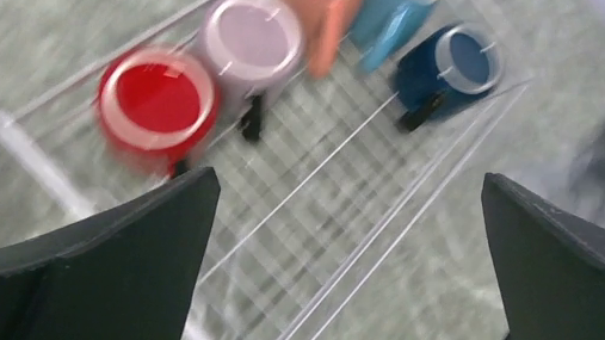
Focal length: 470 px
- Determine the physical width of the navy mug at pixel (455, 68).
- 3 in
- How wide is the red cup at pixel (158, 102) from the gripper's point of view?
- 3 in
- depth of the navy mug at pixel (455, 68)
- 18 in
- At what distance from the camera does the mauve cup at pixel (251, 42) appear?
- 15 in
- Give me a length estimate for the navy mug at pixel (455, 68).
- 5 in
